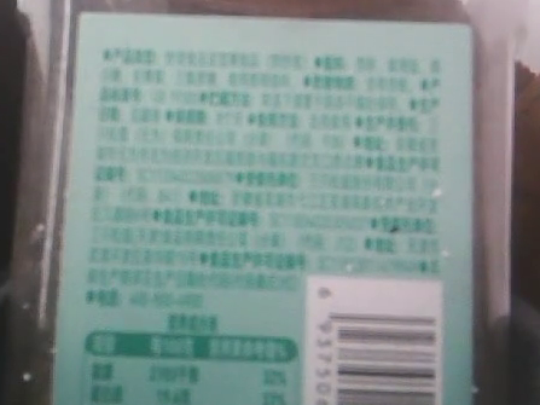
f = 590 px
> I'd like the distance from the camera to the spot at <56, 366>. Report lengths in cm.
6.7cm
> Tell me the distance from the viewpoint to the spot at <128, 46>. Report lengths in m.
0.071m
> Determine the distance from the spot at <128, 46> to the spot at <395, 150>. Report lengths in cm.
3.5cm
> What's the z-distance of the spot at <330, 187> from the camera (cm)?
6.9cm
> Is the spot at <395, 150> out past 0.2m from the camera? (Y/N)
N
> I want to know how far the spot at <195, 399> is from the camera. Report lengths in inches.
2.6in
